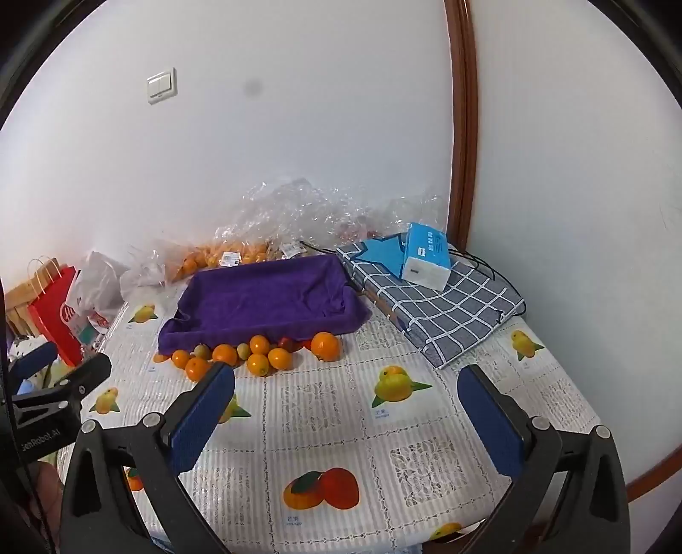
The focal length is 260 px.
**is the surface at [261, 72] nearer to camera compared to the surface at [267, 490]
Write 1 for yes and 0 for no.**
0

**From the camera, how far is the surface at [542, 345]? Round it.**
0.37 metres

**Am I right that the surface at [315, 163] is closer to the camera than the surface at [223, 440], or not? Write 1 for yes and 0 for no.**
0

